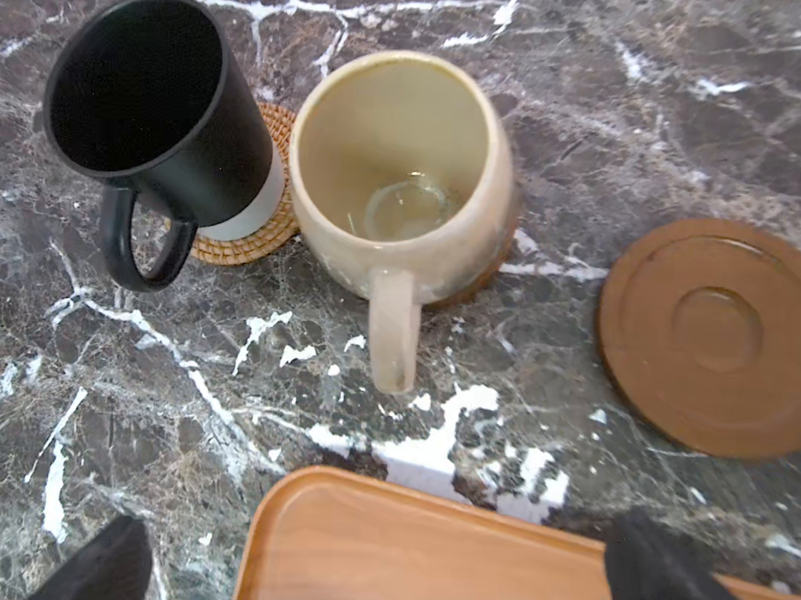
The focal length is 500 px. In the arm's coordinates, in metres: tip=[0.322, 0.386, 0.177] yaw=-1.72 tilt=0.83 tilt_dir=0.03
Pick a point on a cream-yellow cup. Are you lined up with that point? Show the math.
Cream-yellow cup: pixel (402, 160)
Where the gripper would land if it went straight down: (432, 482)
Gap right in the picture: about -0.008 m
Gap up in the picture: about 0.158 m
Picture right, in the arm's axes = (cos(yaw), sin(yaw)) = (cos(-1.72), sin(-1.72)) = (-0.149, -0.989)
Picture up, in the arm's axes = (-sin(yaw), cos(yaw)) = (0.989, -0.149)
Move = gap right * picture right + gap up * picture up = -0.008 * (-0.149, -0.989) + 0.158 * (0.989, -0.149) = (0.157, -0.016) m
Goal = tip + move = (0.322, 0.386) + (0.157, -0.016) = (0.479, 0.370) m
Distance to move = sqrt(0.157^2 + (-0.016)^2) = 0.158 m
Lined up (within 0.02 m)? 0.158 >= 0.02, so no
